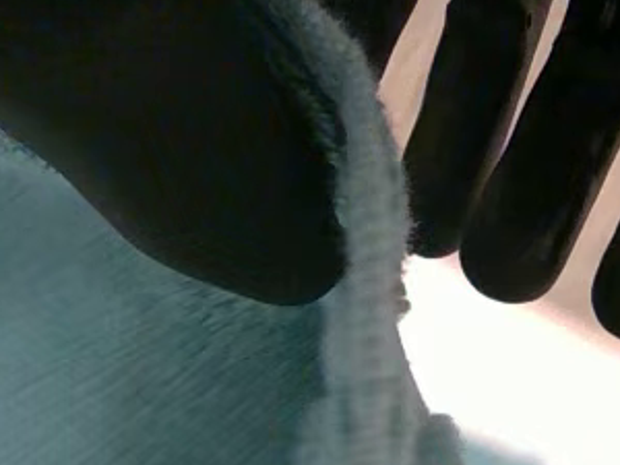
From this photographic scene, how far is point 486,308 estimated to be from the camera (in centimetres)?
59.2

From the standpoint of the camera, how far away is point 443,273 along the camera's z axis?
621mm

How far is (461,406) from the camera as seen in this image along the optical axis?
413 mm

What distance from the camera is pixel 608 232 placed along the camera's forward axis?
1.997ft

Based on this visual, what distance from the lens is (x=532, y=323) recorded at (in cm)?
60.3

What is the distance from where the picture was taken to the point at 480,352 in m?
0.501

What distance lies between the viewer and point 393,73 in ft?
2.232

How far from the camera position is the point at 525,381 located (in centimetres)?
48.5

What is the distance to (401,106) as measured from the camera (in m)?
0.681
